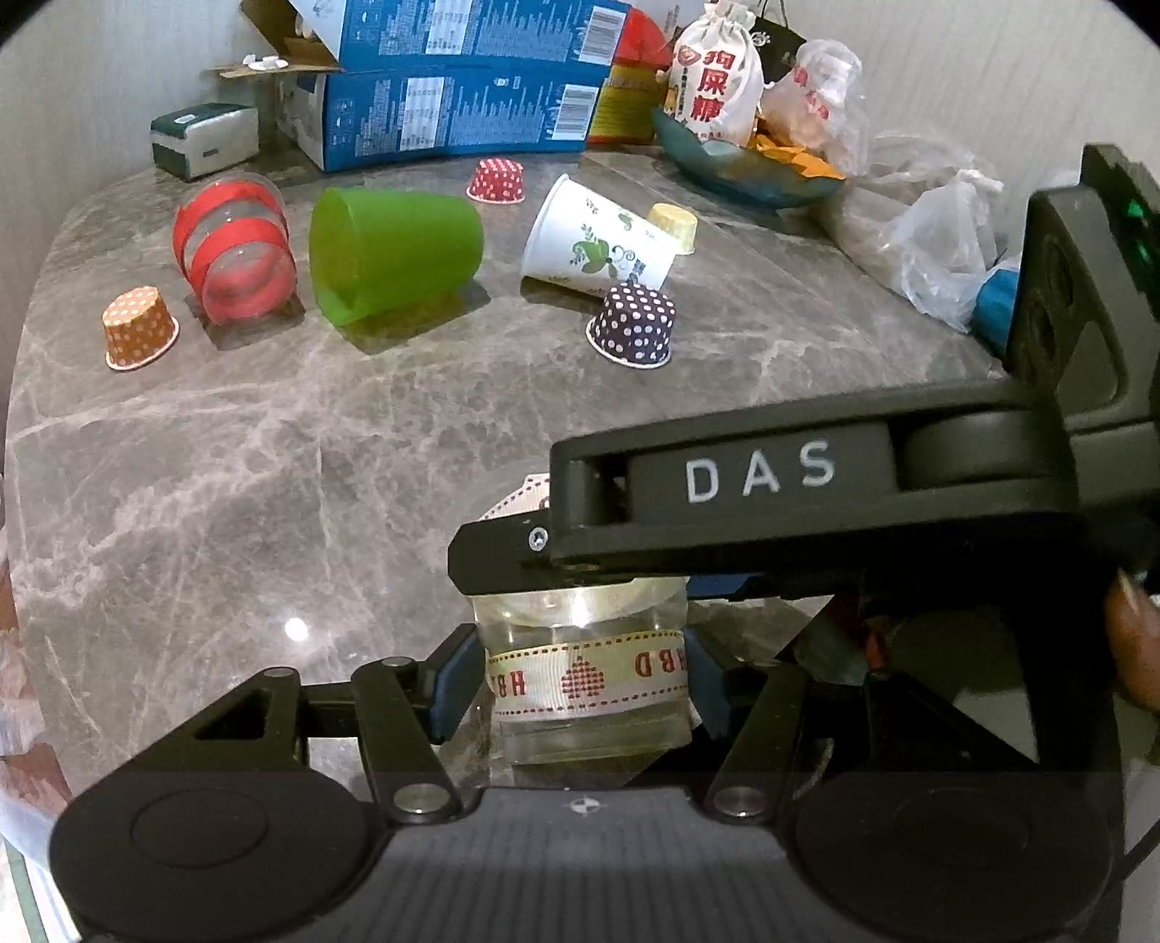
<question>Suppose the white paper cup at (597, 243) leans over sideways onto the green cup at (396, 253). Which side of the white paper cup at (597, 243) should be propped, left or right, camera's view?</question>
<answer>left</answer>
<question>If my eyes are on the white paper cup at (597, 243) and I'm where the camera is, should I glance left or right to spot the green cup at (396, 253)?</question>
<answer>left</answer>
<question>If air were blown at the red-banded cup at (233, 250) from the outside inward toward the photo's middle, which way would the red-banded cup at (233, 250) be pushed, right or left?</question>
<answer>right</answer>
<question>Seen from the camera, is the motion right or left when the hand shifts sideways from where the red-banded cup at (233, 250) is to where the dotted dark cup at (633, 323) is?</question>
<answer>right</answer>
